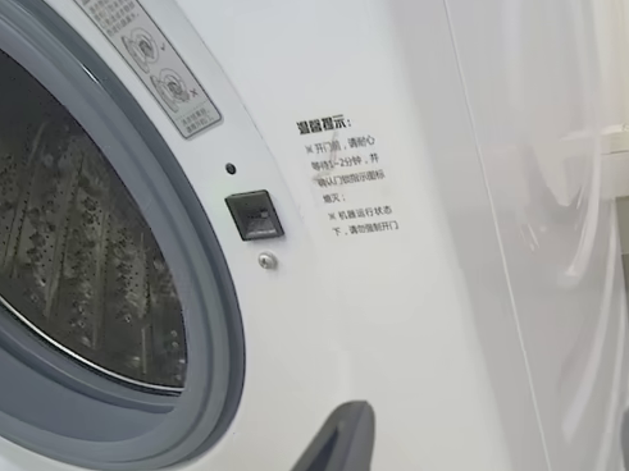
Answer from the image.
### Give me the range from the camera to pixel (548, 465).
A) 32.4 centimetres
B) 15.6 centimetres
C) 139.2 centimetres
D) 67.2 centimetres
A

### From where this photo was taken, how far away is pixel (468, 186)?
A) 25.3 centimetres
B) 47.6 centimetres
A

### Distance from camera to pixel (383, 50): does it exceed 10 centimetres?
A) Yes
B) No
A

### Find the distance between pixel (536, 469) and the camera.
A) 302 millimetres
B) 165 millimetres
A

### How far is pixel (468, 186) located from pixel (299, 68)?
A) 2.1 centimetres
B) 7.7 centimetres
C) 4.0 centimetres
B

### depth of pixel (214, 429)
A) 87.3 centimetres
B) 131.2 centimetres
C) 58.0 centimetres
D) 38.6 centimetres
D

